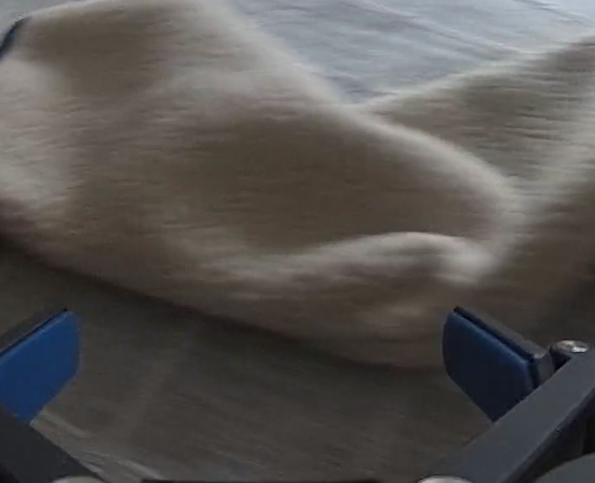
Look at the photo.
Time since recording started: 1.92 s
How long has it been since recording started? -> 1.92 seconds
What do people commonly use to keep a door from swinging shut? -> A doorstop
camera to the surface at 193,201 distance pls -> 199 mm.
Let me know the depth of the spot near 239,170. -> 201 mm.
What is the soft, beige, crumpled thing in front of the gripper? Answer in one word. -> Fabric
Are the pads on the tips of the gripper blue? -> Yes, the gripper's tips have blue pads.
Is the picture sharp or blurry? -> Blurry, with motion blur
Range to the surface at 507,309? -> 181 mm.
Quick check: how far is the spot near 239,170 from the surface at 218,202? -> 13 mm.
